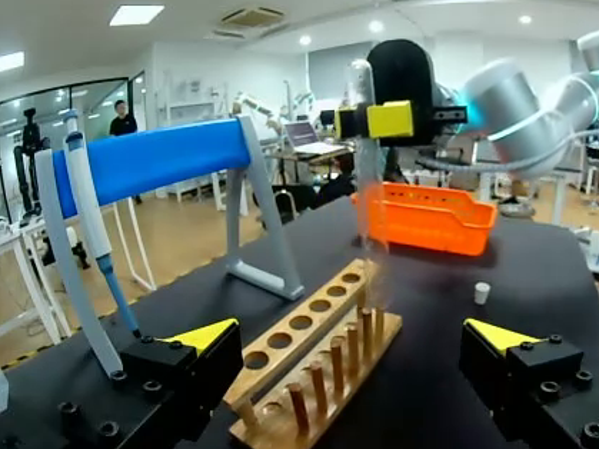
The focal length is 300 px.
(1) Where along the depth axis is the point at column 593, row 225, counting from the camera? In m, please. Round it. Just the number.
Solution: 2.0
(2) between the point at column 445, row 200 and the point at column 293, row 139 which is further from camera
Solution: point at column 293, row 139
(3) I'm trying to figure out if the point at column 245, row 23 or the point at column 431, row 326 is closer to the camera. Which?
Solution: point at column 431, row 326
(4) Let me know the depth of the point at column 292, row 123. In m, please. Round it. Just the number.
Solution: 2.4
